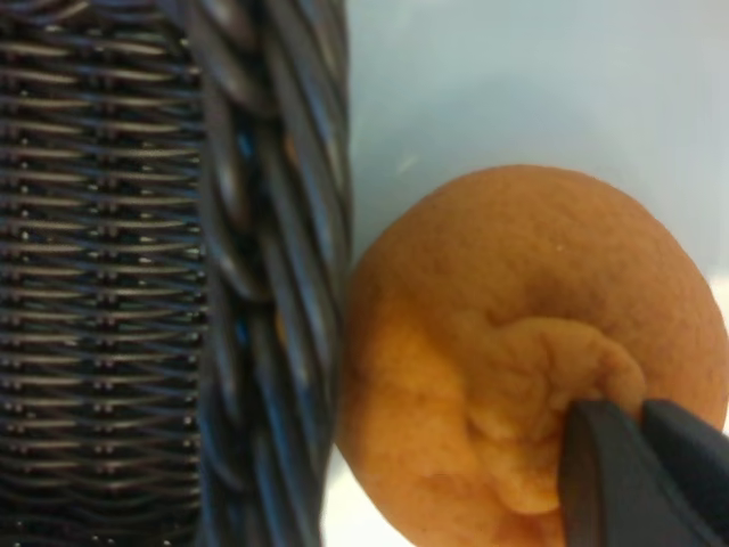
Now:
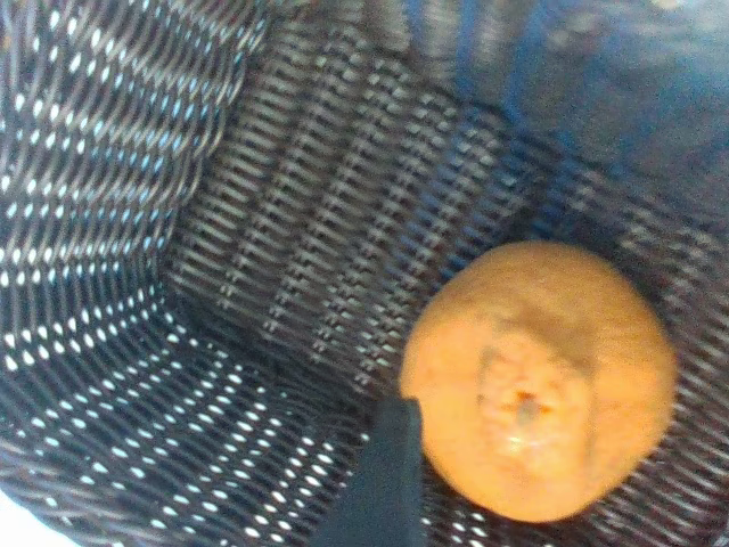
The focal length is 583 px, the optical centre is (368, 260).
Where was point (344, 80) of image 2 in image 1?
out of view
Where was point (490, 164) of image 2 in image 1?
out of view
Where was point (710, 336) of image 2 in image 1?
[130, 135]
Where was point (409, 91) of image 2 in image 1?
out of view
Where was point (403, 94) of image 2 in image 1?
out of view
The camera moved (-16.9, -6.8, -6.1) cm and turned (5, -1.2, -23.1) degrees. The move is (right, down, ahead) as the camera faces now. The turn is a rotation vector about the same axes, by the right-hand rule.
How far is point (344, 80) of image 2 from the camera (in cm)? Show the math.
Match in image 1: out of view, so can't triangulate
Depth by eye ≈ 23.8 cm
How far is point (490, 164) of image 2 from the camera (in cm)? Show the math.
Match in image 1: out of view, so can't triangulate
Depth by eye ≈ 23.0 cm
